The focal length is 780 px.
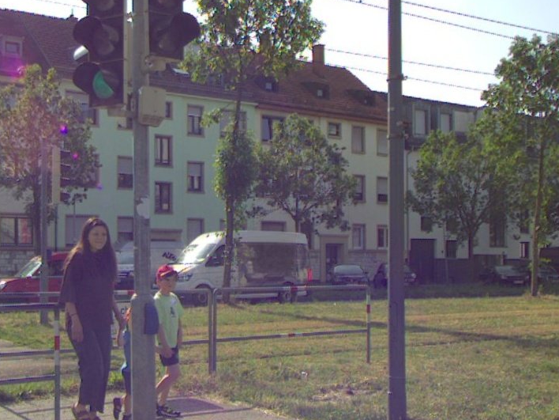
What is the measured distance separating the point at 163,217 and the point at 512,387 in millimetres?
36050

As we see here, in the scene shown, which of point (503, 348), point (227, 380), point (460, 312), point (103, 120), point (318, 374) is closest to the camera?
point (227, 380)

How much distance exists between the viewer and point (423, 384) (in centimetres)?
805

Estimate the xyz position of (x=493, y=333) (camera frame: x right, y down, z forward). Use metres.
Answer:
(3.42, 1.95, 13.53)

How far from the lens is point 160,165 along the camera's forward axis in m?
42.9

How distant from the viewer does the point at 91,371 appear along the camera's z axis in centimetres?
604

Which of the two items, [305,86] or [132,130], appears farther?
[305,86]

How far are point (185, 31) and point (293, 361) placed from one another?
5.15 m

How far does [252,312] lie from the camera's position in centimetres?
1712

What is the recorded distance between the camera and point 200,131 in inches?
1770

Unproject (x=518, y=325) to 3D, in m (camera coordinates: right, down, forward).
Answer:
(4.25, 2.04, 15.16)

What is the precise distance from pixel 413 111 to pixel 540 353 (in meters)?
48.8

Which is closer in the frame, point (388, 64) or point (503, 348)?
point (388, 64)

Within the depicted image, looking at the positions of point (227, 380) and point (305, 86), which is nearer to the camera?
point (227, 380)

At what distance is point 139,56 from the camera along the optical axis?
4952 mm

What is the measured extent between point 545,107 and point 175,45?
24.4m

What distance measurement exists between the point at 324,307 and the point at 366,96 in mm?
38690

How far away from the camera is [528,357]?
10401 millimetres

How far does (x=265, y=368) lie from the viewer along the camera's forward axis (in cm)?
876

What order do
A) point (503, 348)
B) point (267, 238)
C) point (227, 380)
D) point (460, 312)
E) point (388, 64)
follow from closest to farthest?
point (388, 64) < point (227, 380) < point (503, 348) < point (460, 312) < point (267, 238)

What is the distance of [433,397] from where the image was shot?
7.08 meters

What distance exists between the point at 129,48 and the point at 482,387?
191 inches

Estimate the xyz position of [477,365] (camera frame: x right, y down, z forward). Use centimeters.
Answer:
(228, 178, 970)
